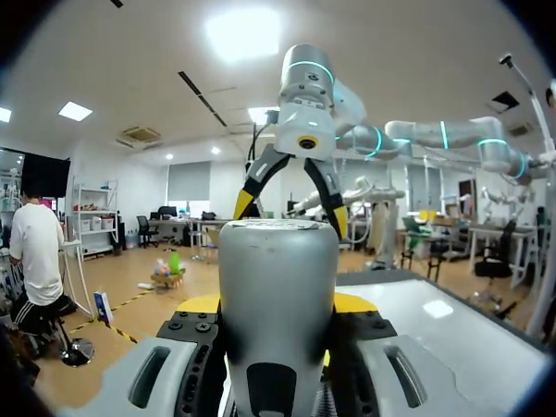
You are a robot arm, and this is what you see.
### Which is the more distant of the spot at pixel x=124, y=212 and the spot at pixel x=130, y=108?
the spot at pixel x=124, y=212

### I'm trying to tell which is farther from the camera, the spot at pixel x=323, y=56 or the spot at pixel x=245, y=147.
the spot at pixel x=245, y=147

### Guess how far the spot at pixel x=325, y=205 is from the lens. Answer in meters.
approx. 0.29 meters

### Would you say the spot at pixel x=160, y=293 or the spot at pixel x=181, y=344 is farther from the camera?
the spot at pixel x=160, y=293

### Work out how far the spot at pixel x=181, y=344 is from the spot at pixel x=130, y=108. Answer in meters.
approx. 3.56 meters

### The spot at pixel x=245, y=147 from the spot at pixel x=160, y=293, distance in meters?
approx. 3.70 meters

